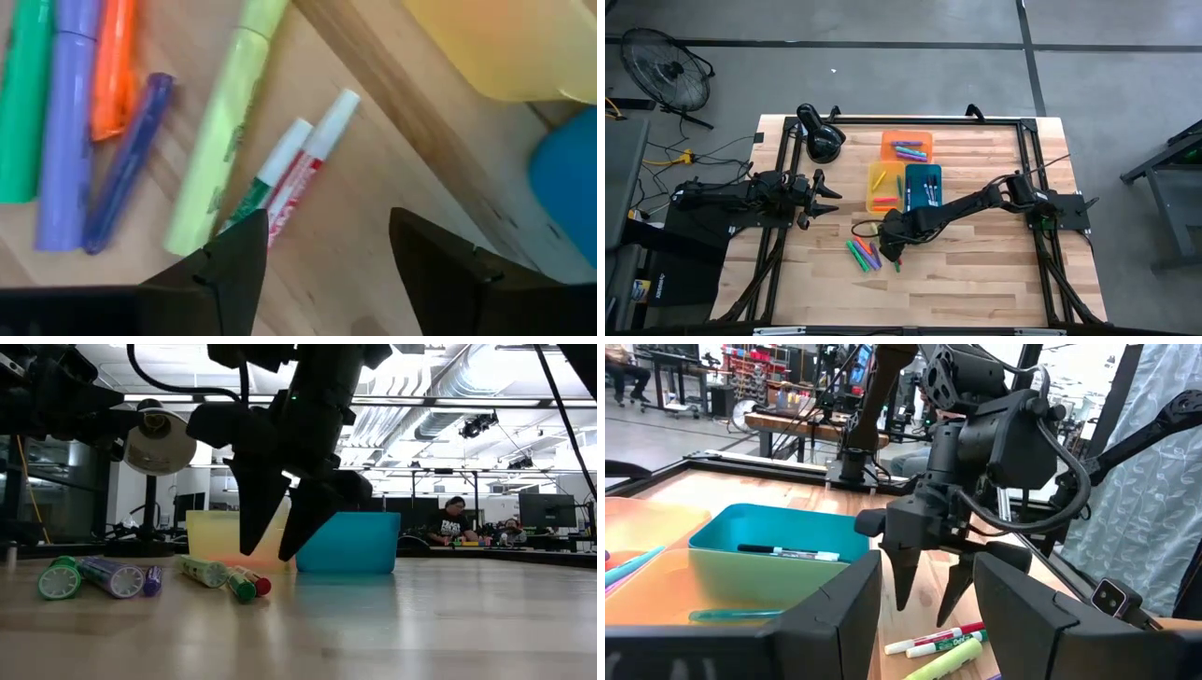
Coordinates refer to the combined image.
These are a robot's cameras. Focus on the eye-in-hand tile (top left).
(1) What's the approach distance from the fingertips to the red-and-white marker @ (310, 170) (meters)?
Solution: Roughly 0.022 m.
